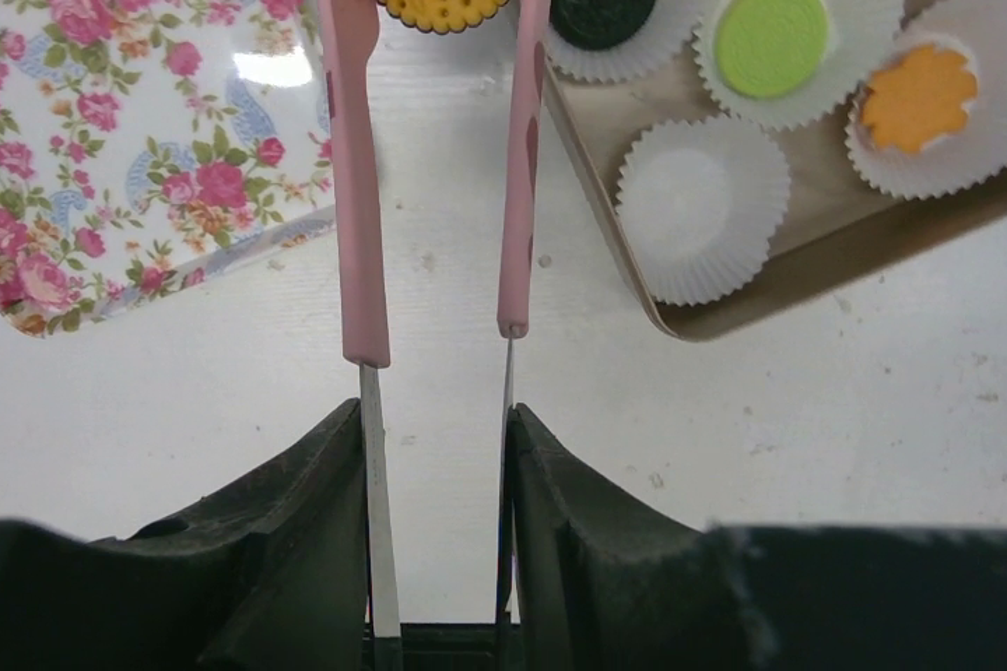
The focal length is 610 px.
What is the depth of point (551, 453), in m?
0.104
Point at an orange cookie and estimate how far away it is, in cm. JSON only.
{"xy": [922, 91], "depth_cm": 24.9}
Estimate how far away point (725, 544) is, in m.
0.032
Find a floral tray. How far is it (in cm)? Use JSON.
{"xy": [106, 133], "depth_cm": 28.7}
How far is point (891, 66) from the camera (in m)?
0.247
